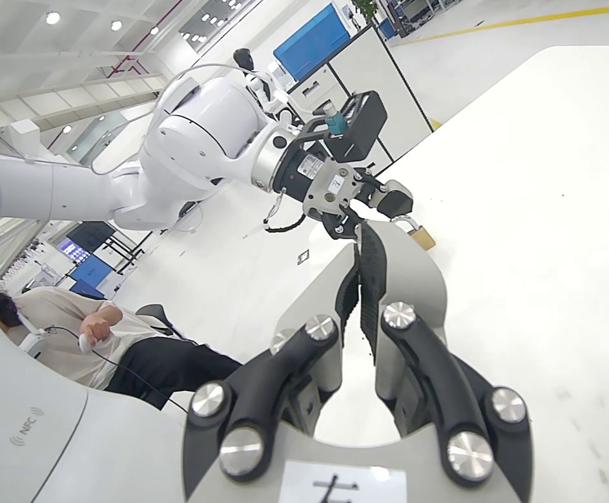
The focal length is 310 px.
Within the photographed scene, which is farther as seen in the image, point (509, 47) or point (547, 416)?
point (509, 47)

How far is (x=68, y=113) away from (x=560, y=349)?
21.773 ft

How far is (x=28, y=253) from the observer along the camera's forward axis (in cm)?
509.4

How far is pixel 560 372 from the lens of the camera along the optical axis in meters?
0.190

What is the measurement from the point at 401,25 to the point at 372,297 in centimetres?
627.6

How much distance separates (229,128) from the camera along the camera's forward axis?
0.338 meters

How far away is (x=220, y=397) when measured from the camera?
0.075 metres

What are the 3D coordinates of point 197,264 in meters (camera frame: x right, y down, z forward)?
(-1.371, 0.176, 4.220)

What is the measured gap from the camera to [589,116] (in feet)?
1.027

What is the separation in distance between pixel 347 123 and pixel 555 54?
0.476 metres

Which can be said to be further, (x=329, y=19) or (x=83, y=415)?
(x=329, y=19)

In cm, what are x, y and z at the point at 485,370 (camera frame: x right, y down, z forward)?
(14.3, 9.5, 22.9)

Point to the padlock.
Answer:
[422, 237]

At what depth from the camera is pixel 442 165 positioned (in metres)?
0.480

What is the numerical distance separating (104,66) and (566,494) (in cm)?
732.1

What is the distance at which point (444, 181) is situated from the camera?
1.460 ft

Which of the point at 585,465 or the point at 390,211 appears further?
the point at 390,211

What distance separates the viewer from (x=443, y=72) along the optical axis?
2988 mm
